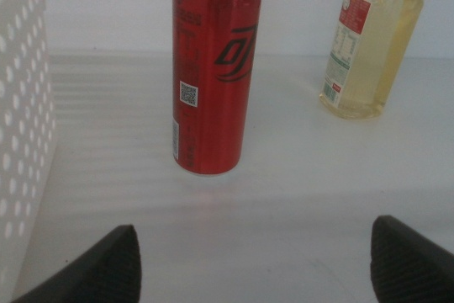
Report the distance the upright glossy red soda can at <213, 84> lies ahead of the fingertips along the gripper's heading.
15 cm

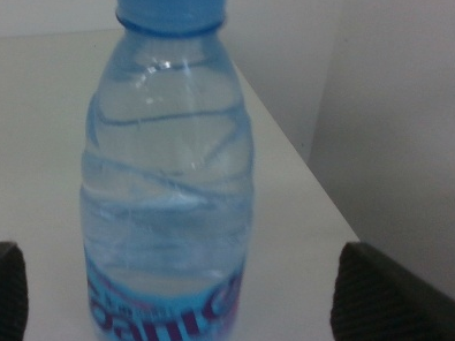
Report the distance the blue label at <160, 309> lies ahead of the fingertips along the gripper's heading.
5 cm

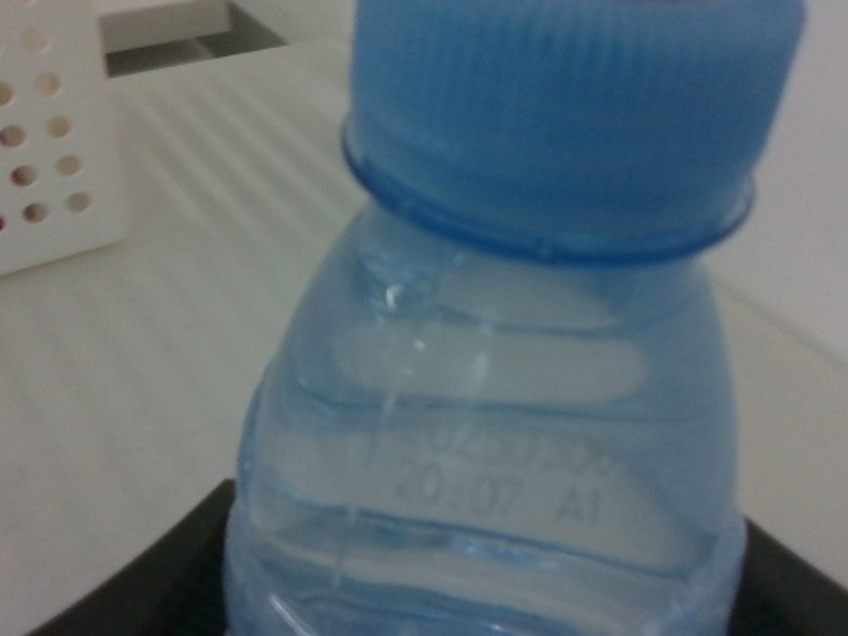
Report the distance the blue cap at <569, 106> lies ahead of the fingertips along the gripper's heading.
24 cm

